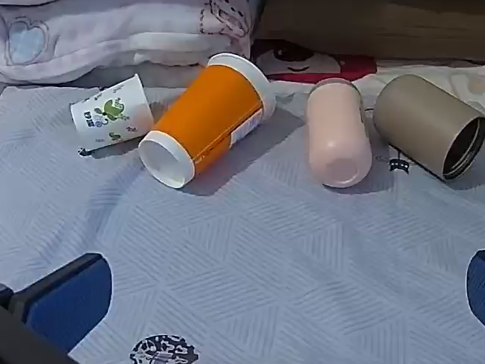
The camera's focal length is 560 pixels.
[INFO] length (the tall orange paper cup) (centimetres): 14.9
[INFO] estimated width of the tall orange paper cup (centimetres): 7.1
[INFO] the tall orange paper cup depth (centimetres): 54.1
